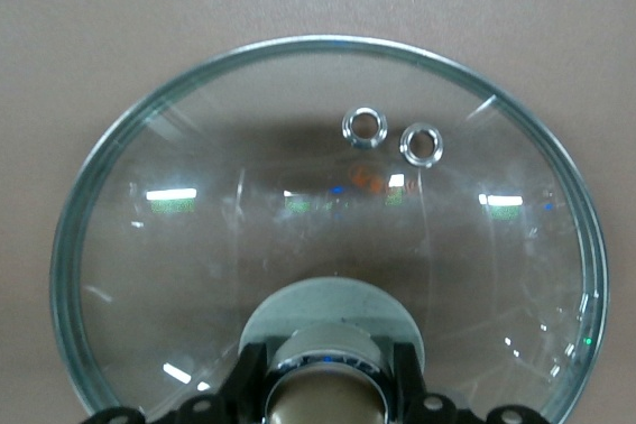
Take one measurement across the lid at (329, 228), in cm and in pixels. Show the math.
Real size ~ 23.4 cm
Edge pixels: (59, 224), (601, 233)
Size in the image = sqrt((601 - 59)**2 + (233 - 224)**2) = 542 px
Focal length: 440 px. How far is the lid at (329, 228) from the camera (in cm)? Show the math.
Depth = focal length * real size / size in the image = 440 * 23.4 / 542 = 19.0 cm
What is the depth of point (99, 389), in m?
0.21
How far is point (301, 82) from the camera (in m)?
0.17
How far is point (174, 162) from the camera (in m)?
0.18
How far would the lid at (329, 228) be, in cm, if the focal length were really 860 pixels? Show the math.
Depth = focal length * real size / size in the image = 860 * 23.4 / 542 = 37.1 cm
